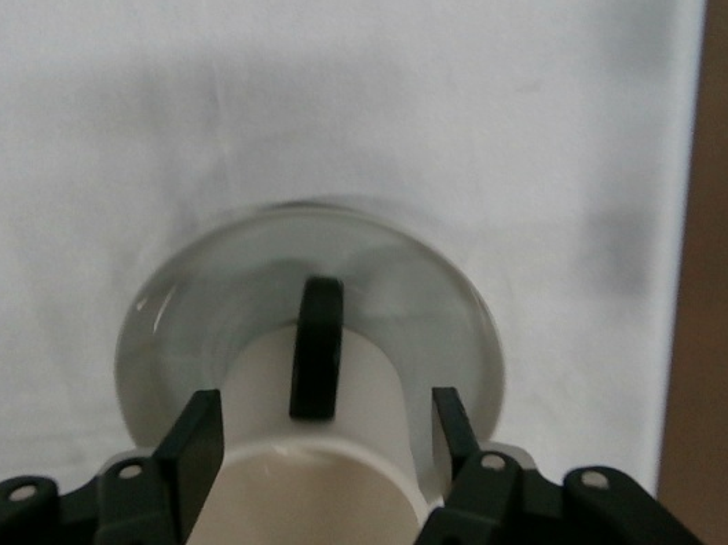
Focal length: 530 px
how far to the mug @ (358, 434) from the fingertips
Measure in centimetres. No need to be exact. Leave out the unit.

3

Before grasping the gray plate @ (193, 311), should you move the gripper right?

No

Would moving the gripper 4 cm in its pointing direction leave it still before the gray plate @ (193, 311)?

Yes

